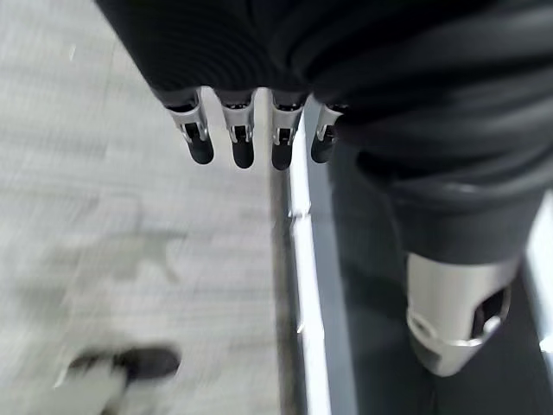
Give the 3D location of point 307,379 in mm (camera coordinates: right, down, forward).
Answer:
(45, 299, 517)

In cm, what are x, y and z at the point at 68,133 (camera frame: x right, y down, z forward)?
(-46.7, -19.4, 58.8)

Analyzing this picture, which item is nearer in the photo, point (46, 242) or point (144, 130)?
point (46, 242)

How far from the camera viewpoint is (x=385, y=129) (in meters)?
0.055

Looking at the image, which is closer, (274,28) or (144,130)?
(274,28)

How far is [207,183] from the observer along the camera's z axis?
27.04 inches

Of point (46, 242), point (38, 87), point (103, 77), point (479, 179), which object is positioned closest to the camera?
point (479, 179)

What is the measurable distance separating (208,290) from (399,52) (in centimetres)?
62.8

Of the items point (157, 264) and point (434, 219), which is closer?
point (434, 219)

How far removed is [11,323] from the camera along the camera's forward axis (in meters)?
0.465

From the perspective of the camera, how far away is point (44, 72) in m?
0.604

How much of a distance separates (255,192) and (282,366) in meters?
0.442

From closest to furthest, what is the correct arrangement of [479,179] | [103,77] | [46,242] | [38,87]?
[479,179], [46,242], [38,87], [103,77]

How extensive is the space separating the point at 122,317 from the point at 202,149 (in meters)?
0.504

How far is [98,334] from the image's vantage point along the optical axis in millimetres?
514

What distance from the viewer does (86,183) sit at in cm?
57.4

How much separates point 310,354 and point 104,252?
1.512ft

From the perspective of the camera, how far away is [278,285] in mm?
695

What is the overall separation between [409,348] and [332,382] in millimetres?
235

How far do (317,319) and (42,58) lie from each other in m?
0.845

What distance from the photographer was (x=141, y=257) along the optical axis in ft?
1.897

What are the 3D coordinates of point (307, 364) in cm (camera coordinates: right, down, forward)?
(4.6, 27.2, 52.2)

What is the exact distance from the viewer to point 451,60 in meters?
0.044
